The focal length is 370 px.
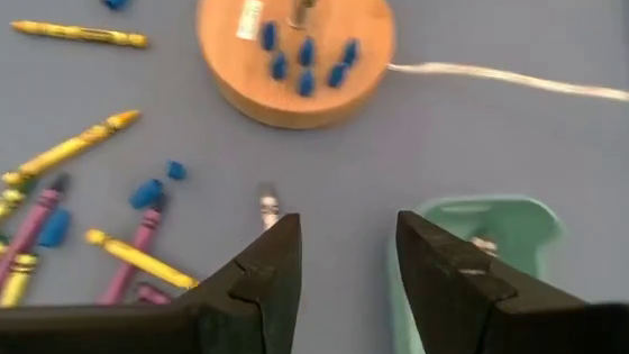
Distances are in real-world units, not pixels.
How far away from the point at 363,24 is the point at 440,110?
9.3 centimetres

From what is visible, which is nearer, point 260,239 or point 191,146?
point 260,239

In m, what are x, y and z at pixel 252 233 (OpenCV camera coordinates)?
(-0.043, 0.039, 0.258)

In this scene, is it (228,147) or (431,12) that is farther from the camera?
(431,12)

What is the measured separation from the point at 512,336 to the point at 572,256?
0.945ft

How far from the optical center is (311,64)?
0.250 m

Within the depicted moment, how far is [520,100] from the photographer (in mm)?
310

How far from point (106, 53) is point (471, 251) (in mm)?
288

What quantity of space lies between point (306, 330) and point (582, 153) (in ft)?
0.875

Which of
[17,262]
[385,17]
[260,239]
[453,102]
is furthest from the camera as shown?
[453,102]

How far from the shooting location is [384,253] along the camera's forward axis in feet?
0.877

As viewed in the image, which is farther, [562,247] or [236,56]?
[562,247]

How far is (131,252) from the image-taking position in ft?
0.760

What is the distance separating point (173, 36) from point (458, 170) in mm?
243

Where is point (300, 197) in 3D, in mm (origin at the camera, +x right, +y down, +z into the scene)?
(-10, 14, 268)

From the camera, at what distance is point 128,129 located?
26.1 centimetres

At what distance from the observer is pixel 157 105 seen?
26.8 centimetres

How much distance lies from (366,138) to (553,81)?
17.9 centimetres

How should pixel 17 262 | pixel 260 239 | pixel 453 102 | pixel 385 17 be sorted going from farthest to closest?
pixel 453 102, pixel 385 17, pixel 17 262, pixel 260 239

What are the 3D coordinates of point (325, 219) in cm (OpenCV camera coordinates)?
(0.8, 3.1, 26.7)

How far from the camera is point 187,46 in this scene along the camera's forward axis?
0.920 ft

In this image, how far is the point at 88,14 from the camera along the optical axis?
276mm

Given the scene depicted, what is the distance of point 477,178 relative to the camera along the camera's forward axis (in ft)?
0.950
